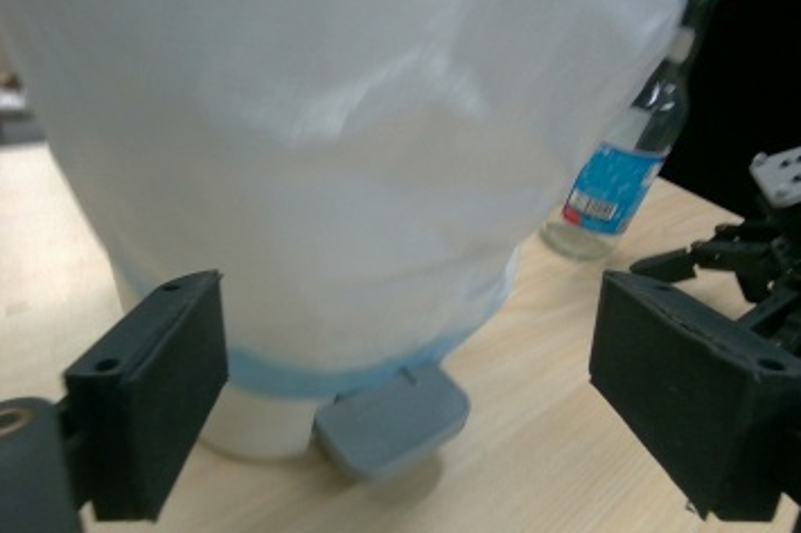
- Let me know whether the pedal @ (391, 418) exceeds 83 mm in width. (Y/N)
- N
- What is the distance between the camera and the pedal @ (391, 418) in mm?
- I'd estimate 214 mm.
